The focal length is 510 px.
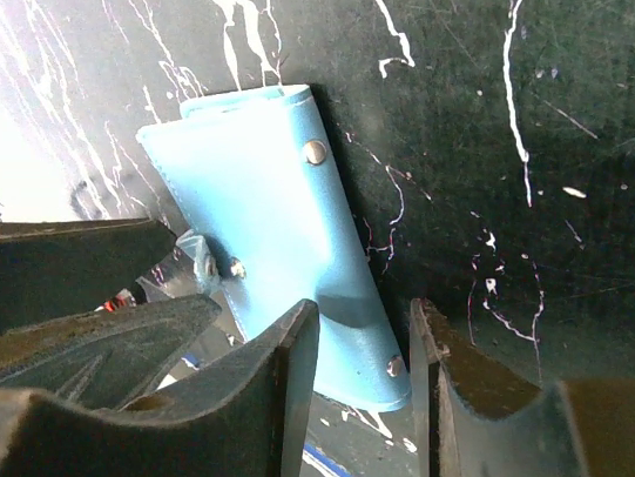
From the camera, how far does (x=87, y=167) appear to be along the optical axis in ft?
1.030

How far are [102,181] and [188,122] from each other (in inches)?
6.70

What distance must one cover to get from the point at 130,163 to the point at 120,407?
130 mm

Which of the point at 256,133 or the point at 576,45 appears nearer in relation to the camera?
the point at 576,45

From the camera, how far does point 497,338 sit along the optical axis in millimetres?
131

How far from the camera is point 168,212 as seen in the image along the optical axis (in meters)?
0.257

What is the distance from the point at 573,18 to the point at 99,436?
87 millimetres

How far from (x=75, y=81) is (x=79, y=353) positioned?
6.17 inches

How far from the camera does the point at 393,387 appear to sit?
0.160m

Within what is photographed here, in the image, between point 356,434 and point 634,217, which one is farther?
point 356,434

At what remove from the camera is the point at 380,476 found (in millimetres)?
246

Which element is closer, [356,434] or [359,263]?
[359,263]

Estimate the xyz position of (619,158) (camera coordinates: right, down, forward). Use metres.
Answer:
(0.053, -0.014, 0.083)

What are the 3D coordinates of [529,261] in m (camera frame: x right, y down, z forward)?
(0.048, 0.005, 0.110)

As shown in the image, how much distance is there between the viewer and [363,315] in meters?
0.150

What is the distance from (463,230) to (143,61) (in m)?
0.139

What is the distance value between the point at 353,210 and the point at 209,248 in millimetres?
63

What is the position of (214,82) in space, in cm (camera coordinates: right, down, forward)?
(-3.2, -4.9, 16.9)

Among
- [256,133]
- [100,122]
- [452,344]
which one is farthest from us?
[100,122]

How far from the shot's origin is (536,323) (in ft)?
0.386

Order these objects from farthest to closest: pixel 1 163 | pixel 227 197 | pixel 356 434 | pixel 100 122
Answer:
pixel 1 163 > pixel 100 122 > pixel 356 434 > pixel 227 197

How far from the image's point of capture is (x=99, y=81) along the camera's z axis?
23.6 cm

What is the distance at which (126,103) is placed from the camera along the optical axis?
0.227 meters
